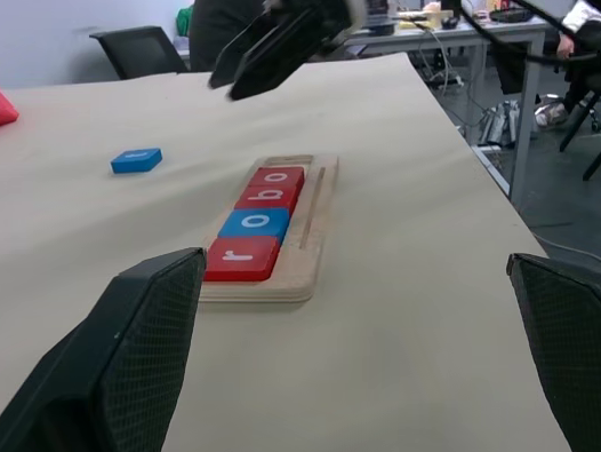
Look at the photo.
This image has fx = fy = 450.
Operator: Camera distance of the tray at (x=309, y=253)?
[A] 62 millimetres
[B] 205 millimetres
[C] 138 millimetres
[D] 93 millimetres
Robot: B
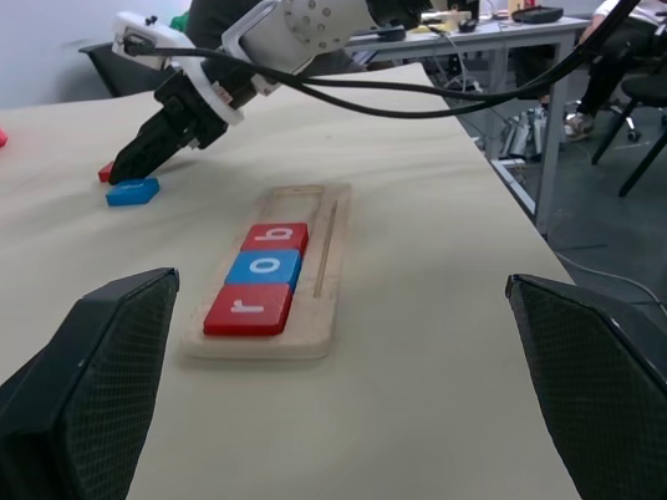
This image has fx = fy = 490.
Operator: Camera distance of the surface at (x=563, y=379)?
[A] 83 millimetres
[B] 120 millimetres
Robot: A
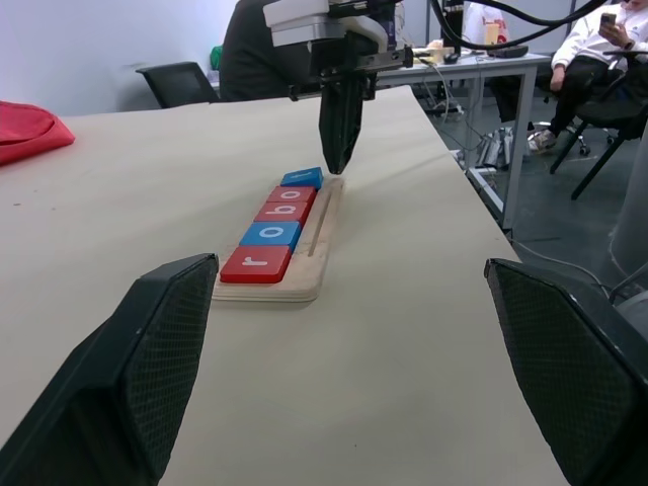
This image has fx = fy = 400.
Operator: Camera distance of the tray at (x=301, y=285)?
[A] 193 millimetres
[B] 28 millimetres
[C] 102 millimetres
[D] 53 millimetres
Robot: A
